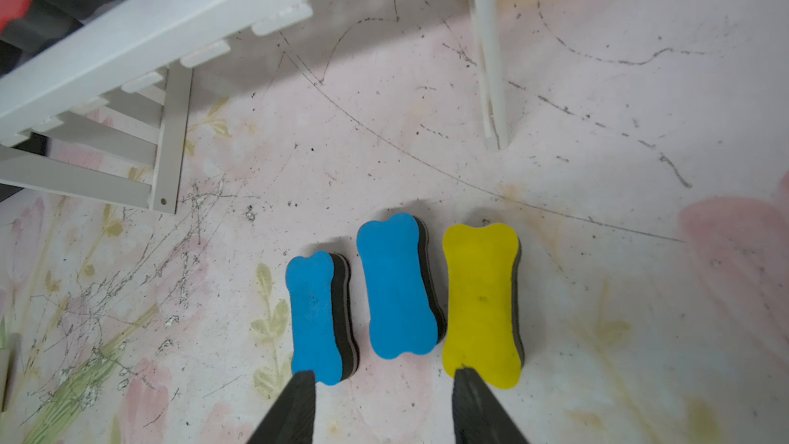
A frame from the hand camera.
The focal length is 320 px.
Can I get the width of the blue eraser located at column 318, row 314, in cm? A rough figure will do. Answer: I'd estimate 4 cm.
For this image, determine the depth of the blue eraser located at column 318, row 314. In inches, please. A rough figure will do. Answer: I'd say 8 in.
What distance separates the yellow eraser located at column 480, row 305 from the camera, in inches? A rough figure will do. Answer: I'd estimate 6 in.
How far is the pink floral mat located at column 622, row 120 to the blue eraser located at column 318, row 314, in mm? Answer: The distance is about 193 mm.
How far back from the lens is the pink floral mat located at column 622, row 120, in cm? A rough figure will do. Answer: Around 17 cm.
